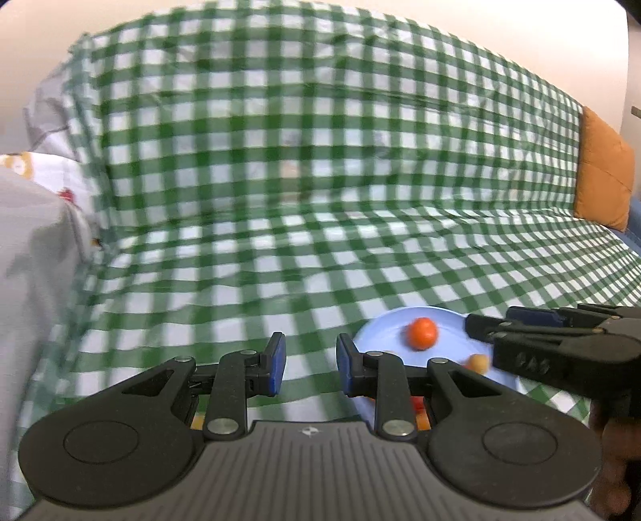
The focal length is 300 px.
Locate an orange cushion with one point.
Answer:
(603, 176)

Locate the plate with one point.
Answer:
(384, 332)

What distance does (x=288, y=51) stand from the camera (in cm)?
42.1

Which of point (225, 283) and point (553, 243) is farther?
point (553, 243)

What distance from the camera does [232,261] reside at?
0.43 metres

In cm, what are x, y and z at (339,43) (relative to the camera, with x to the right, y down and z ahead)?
(5.0, -41.0, 43.3)

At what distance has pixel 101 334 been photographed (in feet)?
0.95

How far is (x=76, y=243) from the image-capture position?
0.35 m

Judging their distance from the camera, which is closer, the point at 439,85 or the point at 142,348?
the point at 142,348

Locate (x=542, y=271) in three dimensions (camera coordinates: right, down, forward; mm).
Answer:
(465, 8, 472)

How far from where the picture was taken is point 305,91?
45.0cm

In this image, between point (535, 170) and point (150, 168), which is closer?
point (150, 168)

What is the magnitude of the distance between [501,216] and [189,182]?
722 mm

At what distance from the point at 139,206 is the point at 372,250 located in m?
0.41

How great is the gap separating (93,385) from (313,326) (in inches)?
10.59

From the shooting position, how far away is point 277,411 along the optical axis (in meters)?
0.26

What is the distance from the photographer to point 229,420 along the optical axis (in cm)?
6.3

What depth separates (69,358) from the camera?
249 mm

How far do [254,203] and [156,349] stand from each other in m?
0.32

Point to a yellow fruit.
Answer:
(478, 362)
